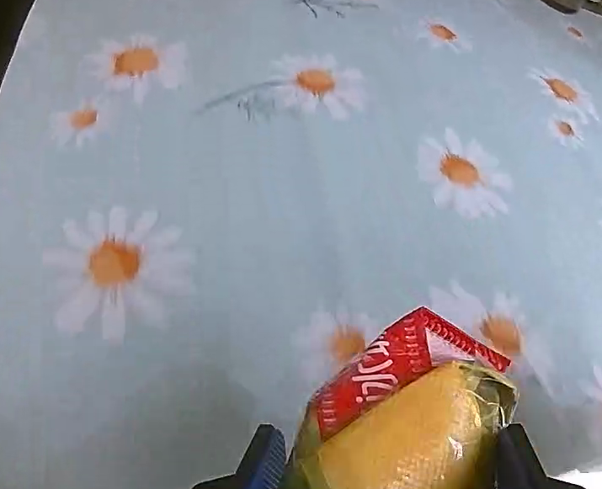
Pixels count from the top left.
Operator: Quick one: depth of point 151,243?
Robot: 21.8 centimeters, roughly.
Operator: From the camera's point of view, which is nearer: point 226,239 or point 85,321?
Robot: Pretty sure it's point 85,321.
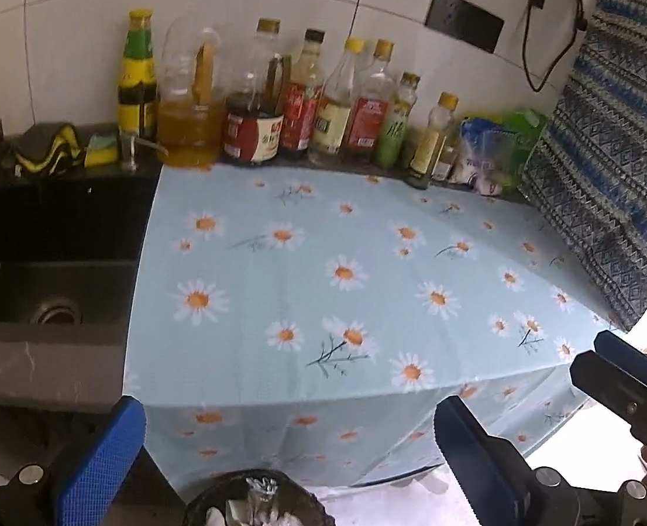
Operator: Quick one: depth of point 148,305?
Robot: 35.1 centimeters, roughly.
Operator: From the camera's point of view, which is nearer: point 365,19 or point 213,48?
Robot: Pretty sure it's point 213,48.
